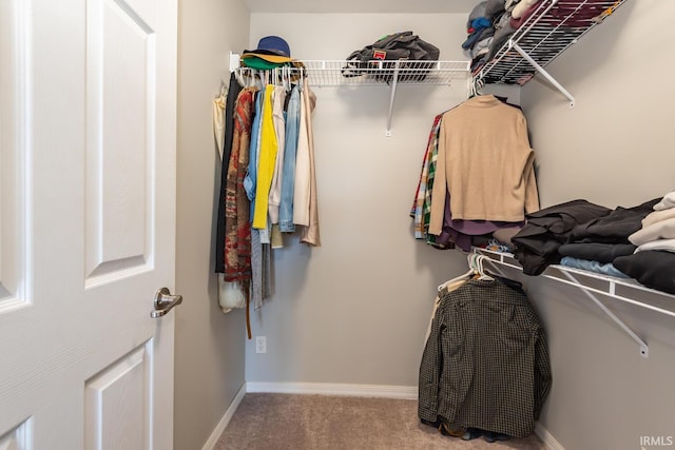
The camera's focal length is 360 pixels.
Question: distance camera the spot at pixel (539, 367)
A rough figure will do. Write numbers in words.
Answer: two hundred four centimetres

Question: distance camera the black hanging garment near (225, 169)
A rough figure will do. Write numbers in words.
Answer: two hundred centimetres

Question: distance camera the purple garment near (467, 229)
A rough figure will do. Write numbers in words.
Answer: two hundred six centimetres

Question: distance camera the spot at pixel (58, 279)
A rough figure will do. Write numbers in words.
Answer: ninety-five centimetres

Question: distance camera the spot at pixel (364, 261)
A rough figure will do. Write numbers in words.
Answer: two hundred fifty-two centimetres

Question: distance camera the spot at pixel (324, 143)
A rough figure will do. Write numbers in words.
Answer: two hundred forty-nine centimetres

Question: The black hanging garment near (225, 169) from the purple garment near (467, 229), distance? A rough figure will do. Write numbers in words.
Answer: one hundred forty centimetres

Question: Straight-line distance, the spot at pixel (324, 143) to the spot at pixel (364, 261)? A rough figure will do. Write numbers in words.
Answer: eighty-six centimetres

